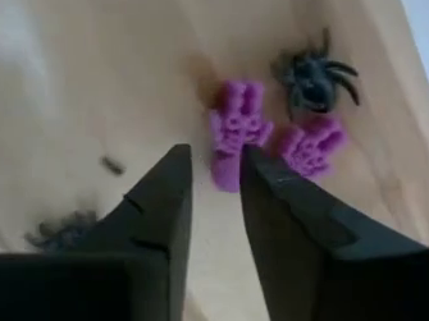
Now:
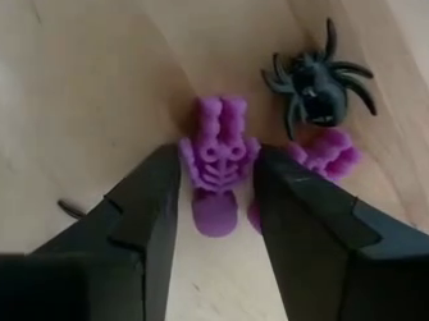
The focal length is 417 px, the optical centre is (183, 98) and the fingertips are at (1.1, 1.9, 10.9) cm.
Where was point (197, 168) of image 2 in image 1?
[223, 133]
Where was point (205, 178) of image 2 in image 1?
[228, 142]
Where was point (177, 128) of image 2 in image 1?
[203, 105]
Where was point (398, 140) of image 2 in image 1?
[377, 127]
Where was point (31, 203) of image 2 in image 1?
[81, 159]
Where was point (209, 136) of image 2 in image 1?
[233, 109]
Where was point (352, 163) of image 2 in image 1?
[339, 143]
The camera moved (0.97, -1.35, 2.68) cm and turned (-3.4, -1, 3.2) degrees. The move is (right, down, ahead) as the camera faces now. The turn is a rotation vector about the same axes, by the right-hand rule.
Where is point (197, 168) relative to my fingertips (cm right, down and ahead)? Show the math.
Match in image 1: (223, 133)
Lens distortion: small
Corrected for the turn = (223, 133) rotated by (3.4, 1, -3.2) degrees = (231, 106)
Shift in y = 106 - 168 = -62 px
Pixels from centre = 106 - 98 = 8 px
Depth = (focal length · move down - pixels from centre · move ahead) / shift = (417 · (-1.35) - 8 · 2.68) / (-62) = (-562.95 - 21.44) / (-62) = -584.39 / (-62) = 9.4 cm
Right of the camera = (x - centre x) · depth / focal length = (197 - 183) · 9.4 / 417 = 0.3 cm
Down from the camera = (y - centre y) · depth / focal length = (168 - 98) · 9.4 / 417 = 1.6 cm
Offset = (right, down, depth) - fingertips = (0.3, 1.6, 9.4) - (1.1, 1.9, 10.9) = (-0.8, -0.3, -1.5) cm
Between the fingers? yes
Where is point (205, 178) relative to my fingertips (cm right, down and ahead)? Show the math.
Match in image 1: (228, 142)
Lens distortion: small
Corrected for the turn = (228, 142) rotated by (3.4, 1, -3.2) degrees = (237, 114)
Shift in y = 114 - 178 = -64 px
Pixels from centre = 114 - 98 = 16 px
Depth = (focal length · move down - pixels from centre · move ahead) / shift = (417 · (-1.35) - 16 · 2.68) / (-64) = (-562.95 - 42.88) / (-64) = -605.83 / (-64) = 9.5 cm
Right of the camera = (x - centre x) · depth / focal length = (205 - 183) · 9.5 / 417 = 0.5 cm
Down from the camera = (y - centre y) · depth / focal length = (178 - 98) · 9.5 / 417 = 1.8 cm
Offset = (right, down, depth) - fingertips = (0.5, 1.8, 9.5) - (1.1, 1.9, 10.9) = (-0.6, -0.1, -1.4) cm
Between the fingers? yes
